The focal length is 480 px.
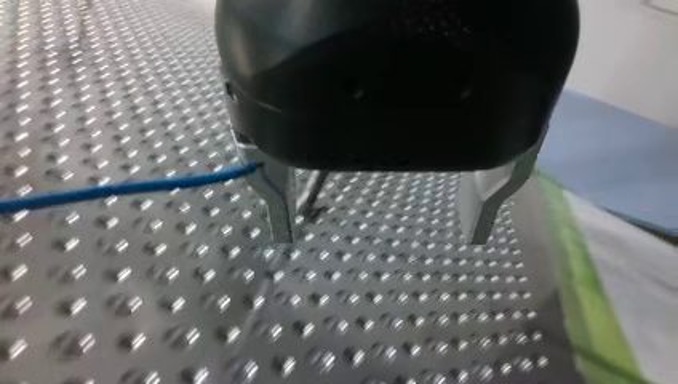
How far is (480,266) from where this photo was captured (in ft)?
0.928

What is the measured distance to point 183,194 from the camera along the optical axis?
212mm

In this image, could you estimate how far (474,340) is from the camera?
20.9 cm

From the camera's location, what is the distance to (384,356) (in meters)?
0.175

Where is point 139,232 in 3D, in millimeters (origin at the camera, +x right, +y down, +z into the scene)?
(-74, 9, 177)

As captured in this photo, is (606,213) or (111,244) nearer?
(111,244)

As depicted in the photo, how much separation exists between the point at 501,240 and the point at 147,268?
0.250 m

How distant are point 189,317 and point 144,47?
0.297m

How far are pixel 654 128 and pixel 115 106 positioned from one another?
1072mm

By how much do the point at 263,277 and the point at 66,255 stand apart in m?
0.066

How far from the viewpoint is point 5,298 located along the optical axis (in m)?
0.129

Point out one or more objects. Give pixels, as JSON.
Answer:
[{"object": "cable", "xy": [120, 191]}]

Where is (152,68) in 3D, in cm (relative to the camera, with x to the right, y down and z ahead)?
(-13.5, -9.8, 34.3)

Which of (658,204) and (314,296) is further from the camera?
(658,204)

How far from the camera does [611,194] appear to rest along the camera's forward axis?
27.70 inches

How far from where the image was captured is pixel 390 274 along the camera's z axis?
9.01 inches

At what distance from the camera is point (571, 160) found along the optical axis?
0.768 m

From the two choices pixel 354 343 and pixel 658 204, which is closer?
pixel 354 343
